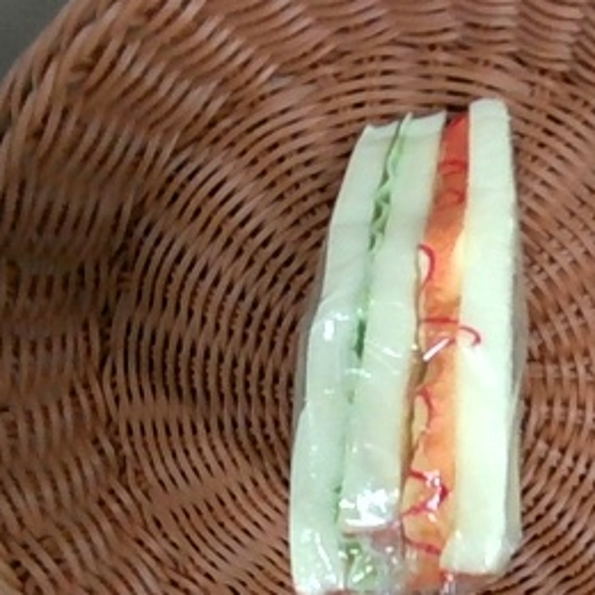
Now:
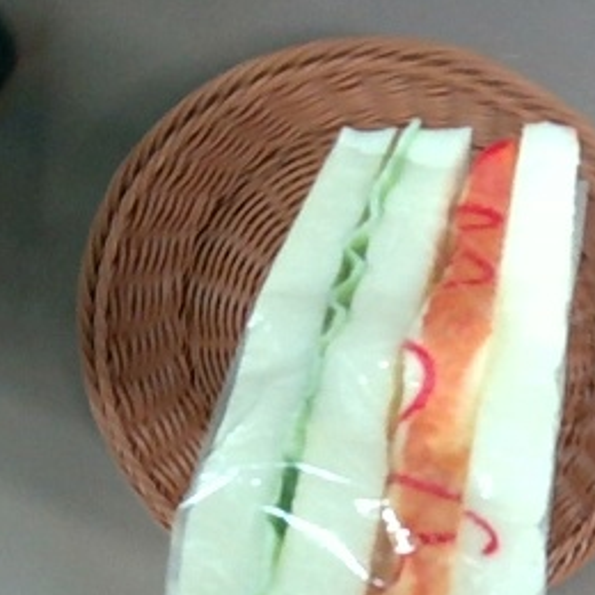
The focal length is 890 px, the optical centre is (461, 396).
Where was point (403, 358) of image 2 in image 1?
moved
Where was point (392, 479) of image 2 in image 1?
moved
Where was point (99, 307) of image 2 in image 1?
out of view
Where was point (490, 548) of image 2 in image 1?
moved
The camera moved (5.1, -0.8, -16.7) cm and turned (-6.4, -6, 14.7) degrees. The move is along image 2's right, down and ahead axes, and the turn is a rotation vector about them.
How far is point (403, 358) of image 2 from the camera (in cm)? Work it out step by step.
Same point in image 1: it moved, so can't triangulate
Depth ≈ 14.5 cm
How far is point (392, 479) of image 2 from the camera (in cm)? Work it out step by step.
Same point in image 1: it moved, so can't triangulate
Depth ≈ 13.3 cm
